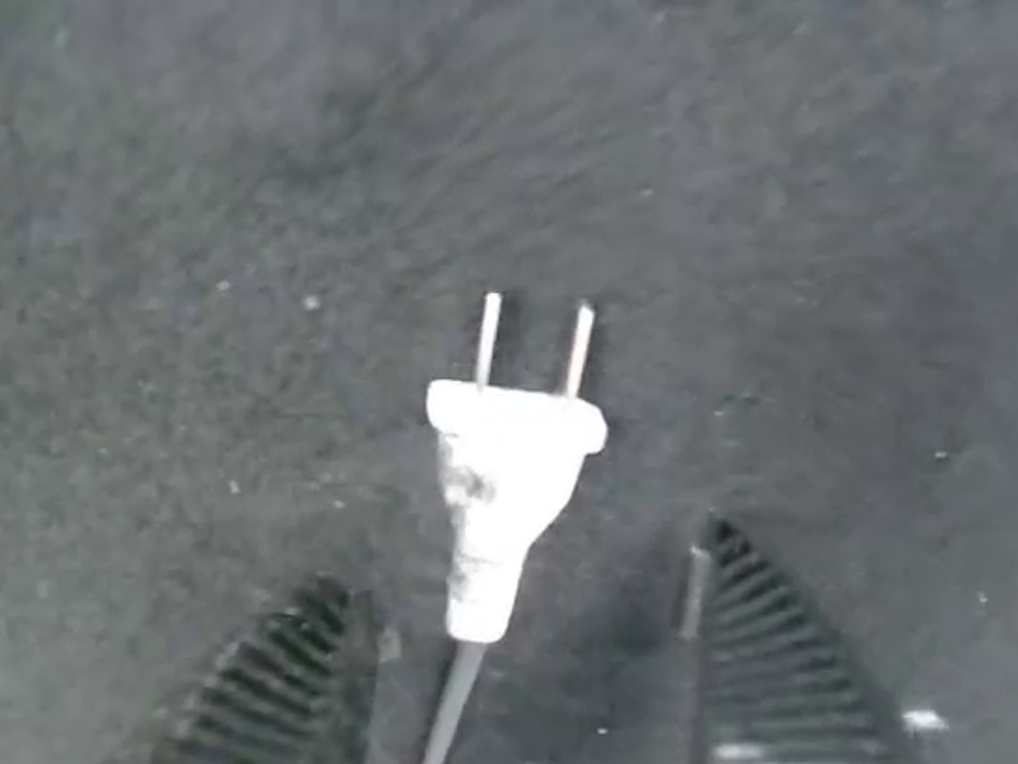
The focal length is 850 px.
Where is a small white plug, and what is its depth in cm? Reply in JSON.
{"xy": [514, 447], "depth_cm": 12.1}
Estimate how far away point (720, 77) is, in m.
0.111
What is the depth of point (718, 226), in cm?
11.8
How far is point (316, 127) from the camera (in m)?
0.109
